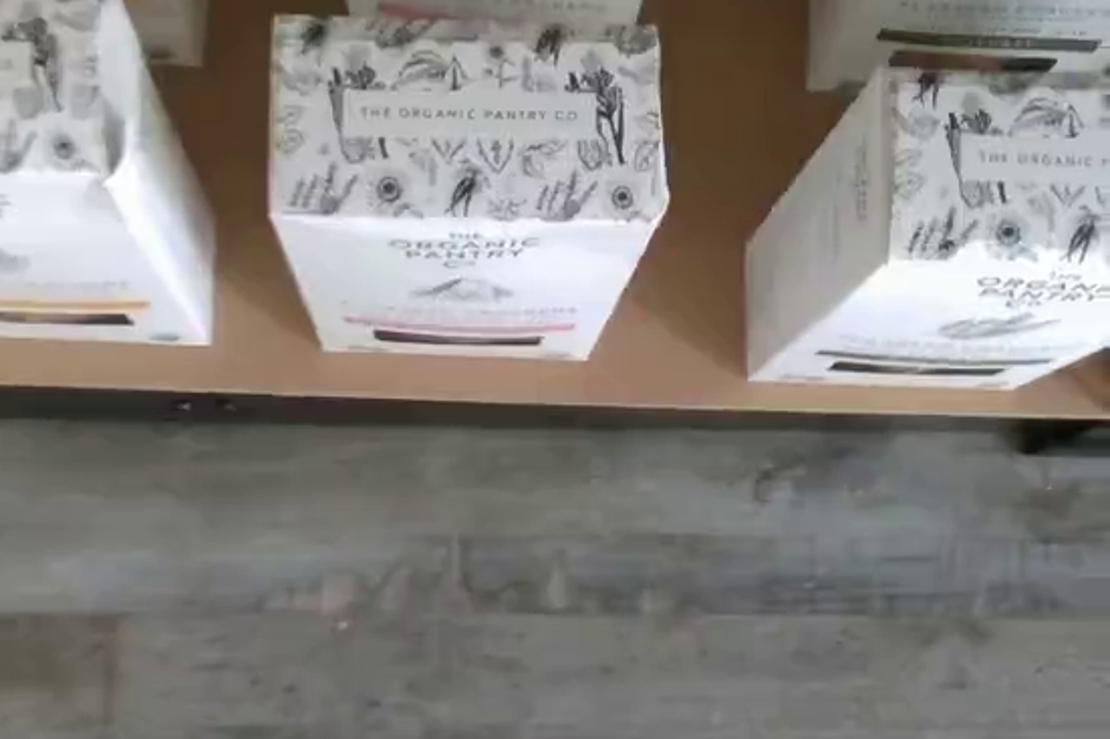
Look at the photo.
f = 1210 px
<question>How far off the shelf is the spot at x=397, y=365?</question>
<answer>0.0 inches.</answer>
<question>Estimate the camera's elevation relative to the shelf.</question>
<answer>21.1 inches.</answer>
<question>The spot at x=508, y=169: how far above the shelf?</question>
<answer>7.2 inches.</answer>
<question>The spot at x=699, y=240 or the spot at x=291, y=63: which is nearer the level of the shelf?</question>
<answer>The spot at x=699, y=240.</answer>
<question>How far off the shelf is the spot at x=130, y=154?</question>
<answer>6.8 inches.</answer>
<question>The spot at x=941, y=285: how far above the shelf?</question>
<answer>6.4 inches.</answer>
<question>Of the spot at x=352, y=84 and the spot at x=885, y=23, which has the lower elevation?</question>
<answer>The spot at x=885, y=23.</answer>
